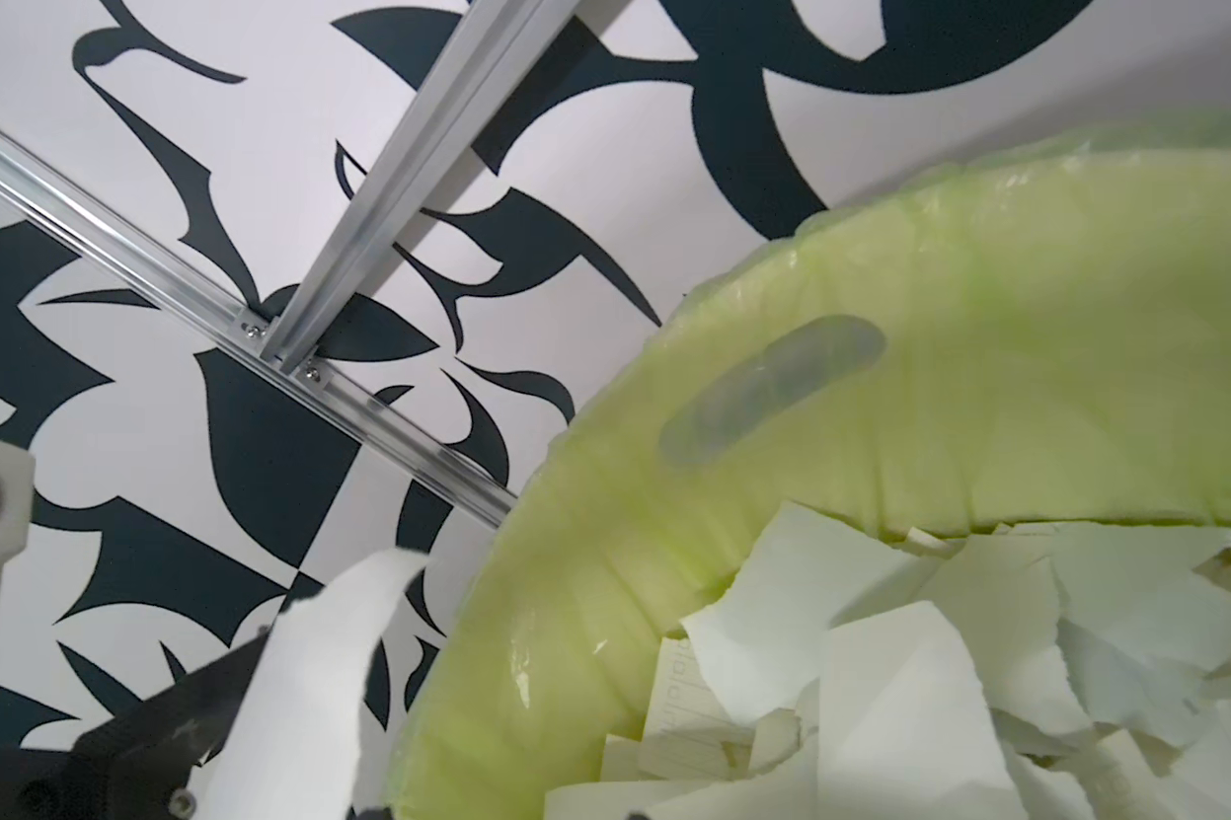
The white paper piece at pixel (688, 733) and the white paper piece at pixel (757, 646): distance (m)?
Approximately 0.043m
